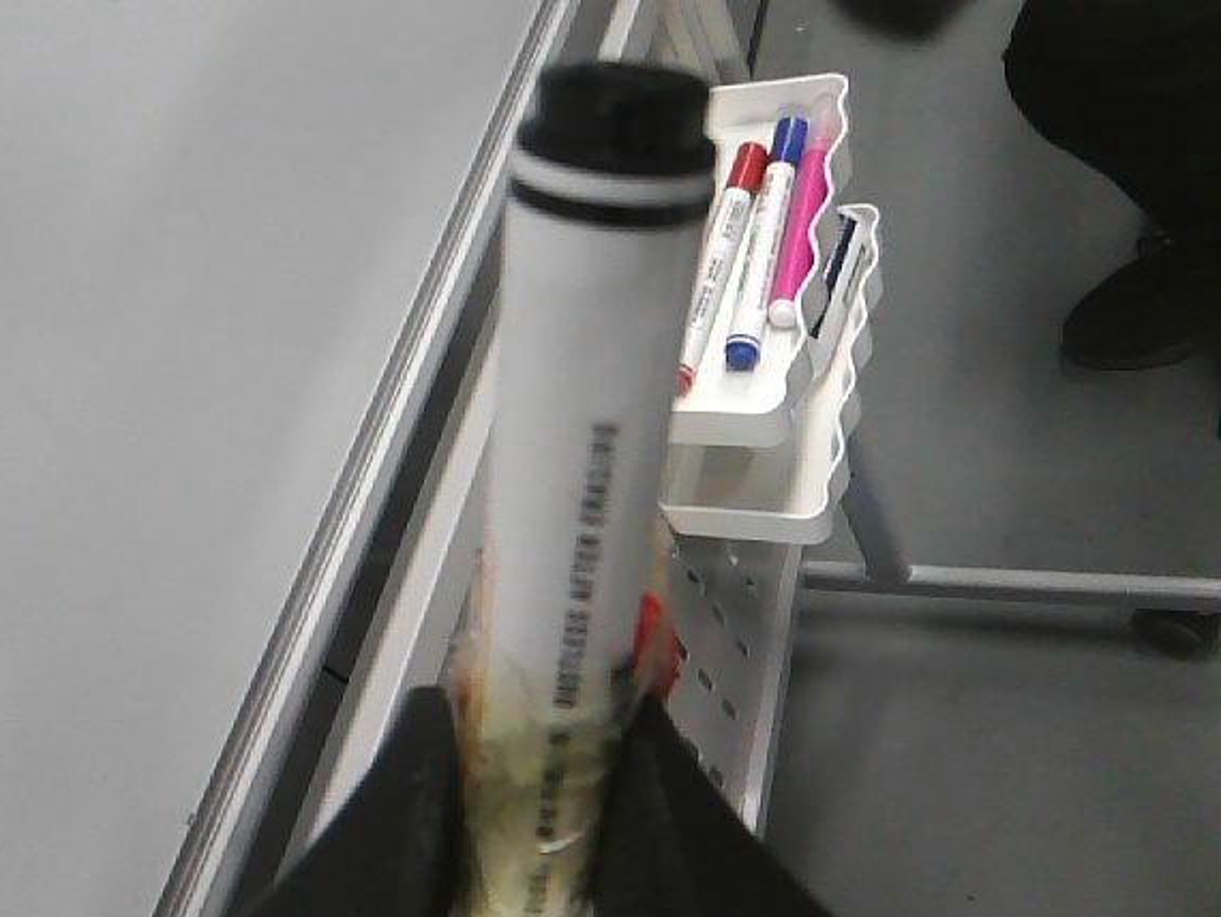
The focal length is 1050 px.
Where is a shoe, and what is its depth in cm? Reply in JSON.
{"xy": [1157, 309], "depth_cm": 107.3}
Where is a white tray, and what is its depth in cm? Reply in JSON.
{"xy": [733, 408], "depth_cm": 44.4}
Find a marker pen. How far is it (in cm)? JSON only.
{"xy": [772, 208], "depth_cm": 50.0}
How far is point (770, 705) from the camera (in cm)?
65.8
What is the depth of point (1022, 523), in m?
1.075
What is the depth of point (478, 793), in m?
0.099
